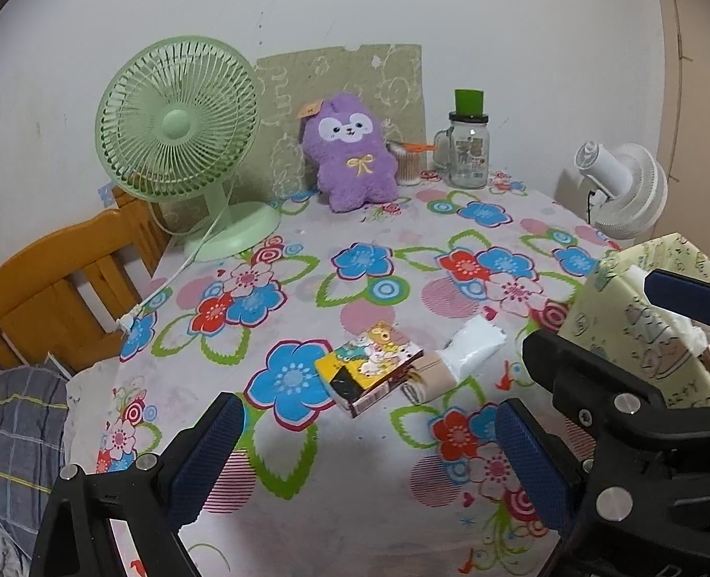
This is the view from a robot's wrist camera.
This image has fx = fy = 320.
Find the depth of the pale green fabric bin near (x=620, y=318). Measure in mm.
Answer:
about 162 mm
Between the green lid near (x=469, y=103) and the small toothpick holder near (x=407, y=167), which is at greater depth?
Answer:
the small toothpick holder
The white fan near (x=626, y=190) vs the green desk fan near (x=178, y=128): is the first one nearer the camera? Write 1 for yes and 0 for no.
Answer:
0
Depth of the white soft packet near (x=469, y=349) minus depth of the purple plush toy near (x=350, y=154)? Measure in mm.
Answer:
about -242 mm
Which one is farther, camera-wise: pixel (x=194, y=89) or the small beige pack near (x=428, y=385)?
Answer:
pixel (x=194, y=89)
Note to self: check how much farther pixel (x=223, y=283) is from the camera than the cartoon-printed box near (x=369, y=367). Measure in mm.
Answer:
about 158 mm
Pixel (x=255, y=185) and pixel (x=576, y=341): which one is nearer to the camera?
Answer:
pixel (x=576, y=341)
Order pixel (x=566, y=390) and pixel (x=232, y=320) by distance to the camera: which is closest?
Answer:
pixel (x=566, y=390)
